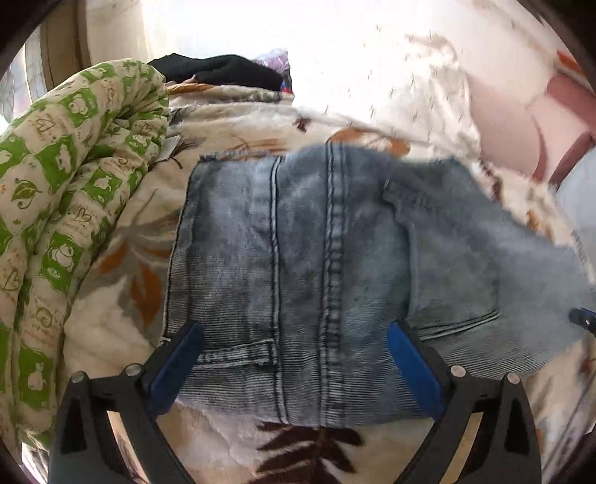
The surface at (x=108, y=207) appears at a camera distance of 0.166 m.
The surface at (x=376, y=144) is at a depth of 0.311 m.
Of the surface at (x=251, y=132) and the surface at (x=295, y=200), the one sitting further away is the surface at (x=251, y=132).
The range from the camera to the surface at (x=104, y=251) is 0.152 m.
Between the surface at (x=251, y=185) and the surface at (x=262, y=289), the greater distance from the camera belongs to the surface at (x=251, y=185).
